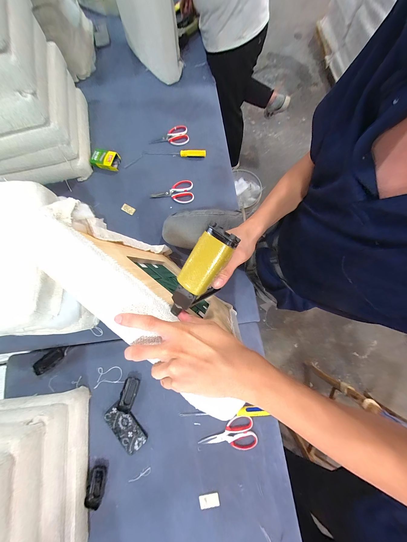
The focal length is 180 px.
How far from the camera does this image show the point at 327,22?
1515 mm

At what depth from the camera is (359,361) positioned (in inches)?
50.72

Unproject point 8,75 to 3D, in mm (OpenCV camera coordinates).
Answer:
(-547, -549, 492)

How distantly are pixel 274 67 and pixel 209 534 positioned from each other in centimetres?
334.6

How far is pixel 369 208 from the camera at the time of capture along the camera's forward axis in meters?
0.193

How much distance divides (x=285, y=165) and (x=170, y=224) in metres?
1.549

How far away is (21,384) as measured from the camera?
67.7 cm

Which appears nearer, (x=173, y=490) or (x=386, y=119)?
(x=386, y=119)

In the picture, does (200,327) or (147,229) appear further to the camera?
(147,229)

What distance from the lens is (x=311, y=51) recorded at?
5.543 ft

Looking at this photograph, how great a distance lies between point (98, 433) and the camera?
0.620m

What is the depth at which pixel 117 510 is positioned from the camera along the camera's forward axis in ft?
1.899

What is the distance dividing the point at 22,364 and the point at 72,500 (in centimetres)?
49.0

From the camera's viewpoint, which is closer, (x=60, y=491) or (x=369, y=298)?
(x=369, y=298)

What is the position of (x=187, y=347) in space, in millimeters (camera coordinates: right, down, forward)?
(-19, 95, 218)

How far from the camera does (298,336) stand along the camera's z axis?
1.331m

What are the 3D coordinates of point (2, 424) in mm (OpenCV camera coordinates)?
(-558, 427, 487)

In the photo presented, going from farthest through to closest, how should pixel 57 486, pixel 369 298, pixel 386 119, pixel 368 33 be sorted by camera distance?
pixel 368 33
pixel 57 486
pixel 369 298
pixel 386 119

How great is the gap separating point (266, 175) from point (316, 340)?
146.4cm

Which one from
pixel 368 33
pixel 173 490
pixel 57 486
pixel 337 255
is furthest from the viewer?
pixel 368 33

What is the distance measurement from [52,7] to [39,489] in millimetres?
1887

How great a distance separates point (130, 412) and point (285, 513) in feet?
1.978

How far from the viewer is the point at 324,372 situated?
4.245ft
